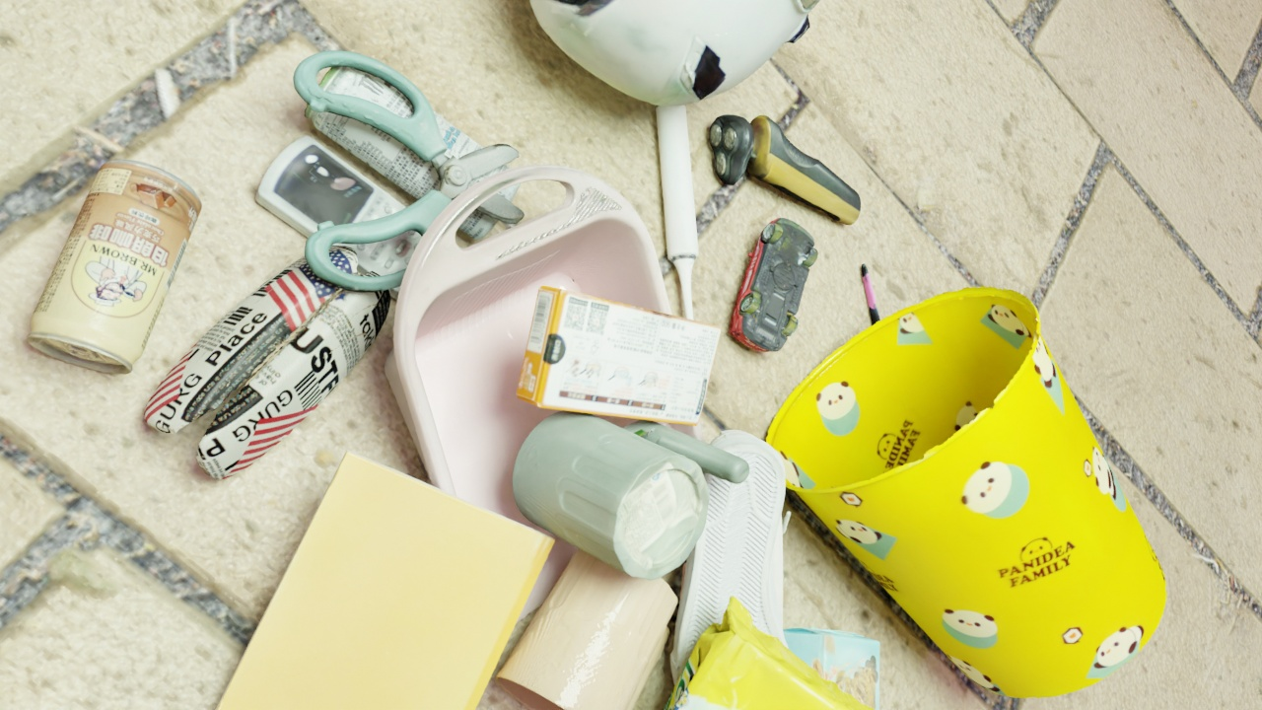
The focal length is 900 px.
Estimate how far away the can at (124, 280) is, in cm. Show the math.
Endpoints: (156, 167), (72, 363)
Actual size ≈ 12.5 cm
Size in pixels = √((156 - 72)² + (363 - 167)²) = 213 px
Depth = focal length × actual size / size in pixels = 900 × 12.5 / 213 = 52.8 cm
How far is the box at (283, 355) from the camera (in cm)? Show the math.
Endpoints: (388, 292), (207, 473)
Actual size ≈ 16.0 cm
Size in pixels = √((388 - 207)² + (473 - 292)²) = 256 px
Depth = focal length × actual size / size in pixels = 900 × 16.0 / 256 = 56.2 cm
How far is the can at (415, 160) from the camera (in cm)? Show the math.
Endpoints: (302, 61), (522, 217)
Actual size ≈ 19.0 cm
Size in pixels = √((522 - 302)² + (217 - 61)²) = 270 px
Depth = focal length × actual size / size in pixels = 900 × 19.0 / 270 = 63.3 cm
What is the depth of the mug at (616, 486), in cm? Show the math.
Endpoints: (526, 437), (704, 526)
Actual size ≈ 12.9 cm
Size in pixels = √((704 - 526)² + (526 - 437)²) = 199 px
Depth = focal length × actual size / size in pixels = 900 × 12.9 / 199 = 58.3 cm
